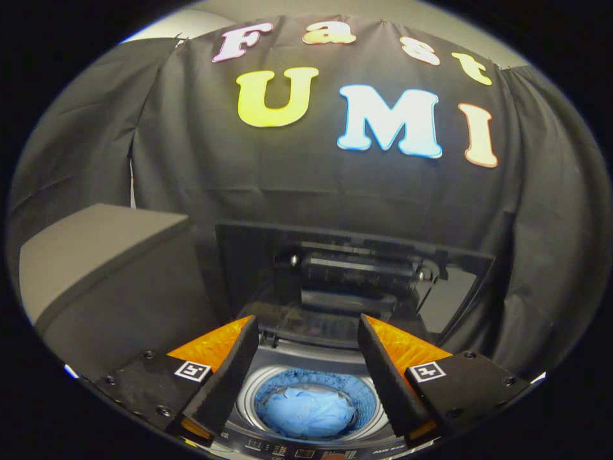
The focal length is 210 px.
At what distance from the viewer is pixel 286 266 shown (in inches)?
9.17

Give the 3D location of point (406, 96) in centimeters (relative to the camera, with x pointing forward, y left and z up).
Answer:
(49.9, -34.1, 53.8)

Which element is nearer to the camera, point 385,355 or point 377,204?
point 385,355

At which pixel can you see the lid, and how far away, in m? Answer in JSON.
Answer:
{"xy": [353, 275], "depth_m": 0.216}

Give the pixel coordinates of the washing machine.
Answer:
(308, 441)

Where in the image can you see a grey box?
(91, 255)

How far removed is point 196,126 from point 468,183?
105.8cm

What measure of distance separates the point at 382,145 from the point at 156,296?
29.03 inches

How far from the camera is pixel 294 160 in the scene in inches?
26.91

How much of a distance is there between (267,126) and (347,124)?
0.946 feet

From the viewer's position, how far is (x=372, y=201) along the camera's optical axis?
2.187ft

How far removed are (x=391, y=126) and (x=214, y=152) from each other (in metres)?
0.645

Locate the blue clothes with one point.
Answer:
(308, 412)

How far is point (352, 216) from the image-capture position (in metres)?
0.697

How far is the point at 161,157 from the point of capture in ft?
2.044

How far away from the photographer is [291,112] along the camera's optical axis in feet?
2.070

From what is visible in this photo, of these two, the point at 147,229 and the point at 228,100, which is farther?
the point at 228,100

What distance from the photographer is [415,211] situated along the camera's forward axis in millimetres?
640

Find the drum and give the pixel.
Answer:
(359, 390)

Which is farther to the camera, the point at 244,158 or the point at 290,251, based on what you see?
the point at 244,158

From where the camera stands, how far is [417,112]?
1.682 feet

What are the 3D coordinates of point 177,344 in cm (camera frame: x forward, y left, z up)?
(23.1, 21.5, -21.3)
